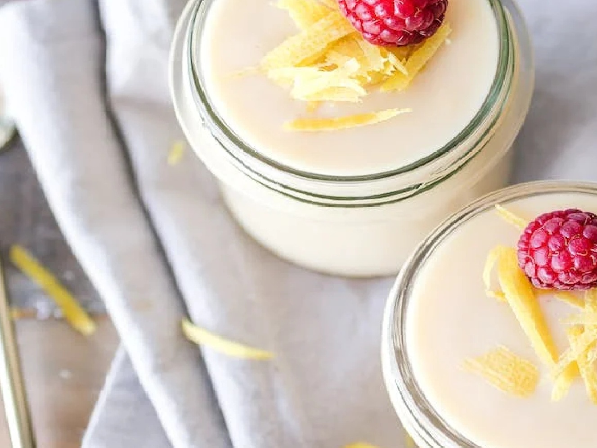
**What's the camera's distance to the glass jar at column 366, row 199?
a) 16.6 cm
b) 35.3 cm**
b

